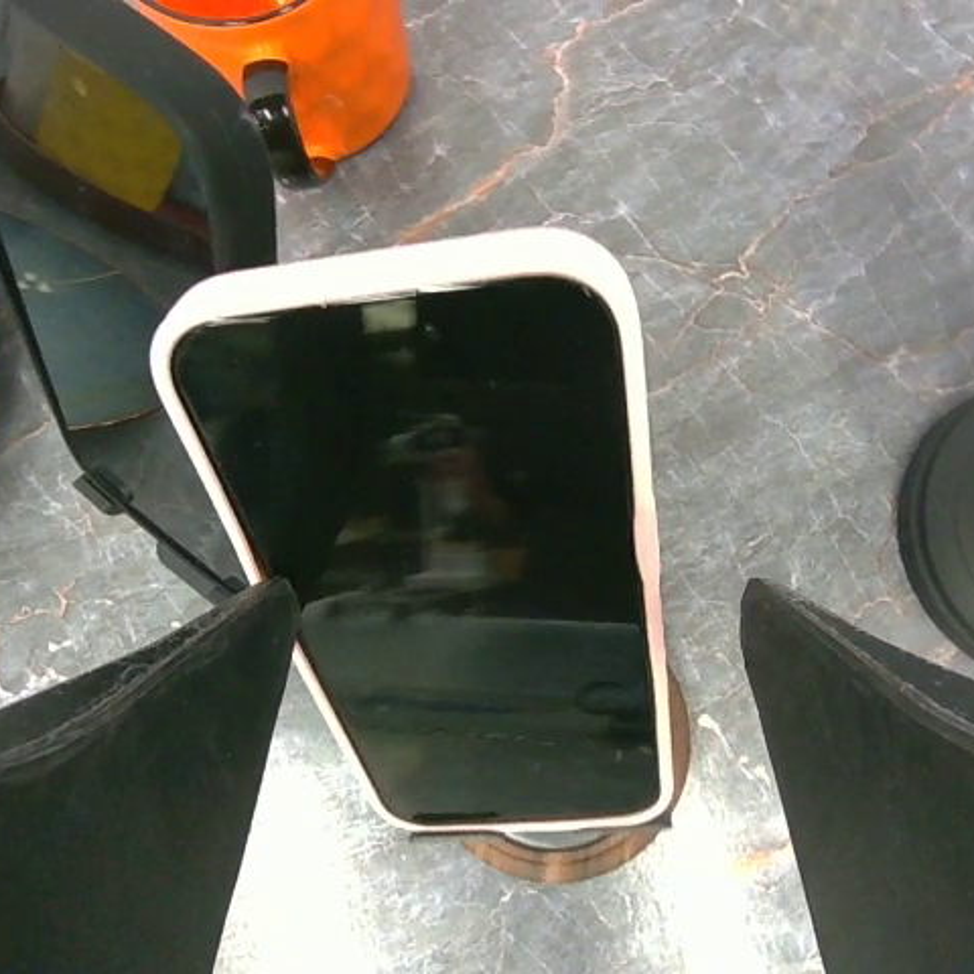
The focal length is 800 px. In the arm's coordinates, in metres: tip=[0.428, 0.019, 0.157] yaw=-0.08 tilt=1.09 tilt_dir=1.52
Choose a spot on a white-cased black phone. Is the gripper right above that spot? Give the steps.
White-cased black phone: at (449, 548)
Going straight down, the gripper lands at: (515, 599)
Offset right in the picture: about -0.012 m
Offset up in the picture: about 0.008 m
Picture right, in the arm's axes = (cos(yaw), sin(yaw)) = (cos(-0.08), sin(-0.08)) = (0.997, -0.080)
Picture up, in the arm's axes = (-sin(yaw), cos(yaw)) = (0.080, 0.997)
Move = offset right * picture right + offset up * picture up = -0.012 * (0.997, -0.080) + 0.008 * (0.080, 0.997) = (-0.011, 0.009) m
Goal = tip + move = (0.428, 0.019) + (-0.011, 0.009) = (0.417, 0.028) m
Length of the move = sqrt((-0.011)^2 + 0.009^2) = 0.014 m
Lined up (within 0.02 m)? 0.014 < 0.02, so yes
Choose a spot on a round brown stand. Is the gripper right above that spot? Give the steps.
Round brown stand: at (569, 857)
Going straight down, the gripper lands at: (515, 599)
Offset right in the picture: about 0.009 m
Offset up in the picture: about -0.074 m
Picture right, in the arm's axes = (cos(yaw), sin(yaw)) = (cos(-0.08), sin(-0.08)) = (0.997, -0.080)
Picture up, in the arm's axes = (-sin(yaw), cos(yaw)) = (0.080, 0.997)
Move = offset right * picture right + offset up * picture up = 0.009 * (0.997, -0.080) + (-0.074) * (0.080, 0.997) = (0.003, -0.074) m
Goal = tip + move = (0.428, 0.019) + (0.003, -0.074) = (0.431, -0.055) m
Length of the move = sqrt(0.003^2 + (-0.074)^2) = 0.074 m
Lined up (within 0.02 m)? 0.074 >= 0.02, so no
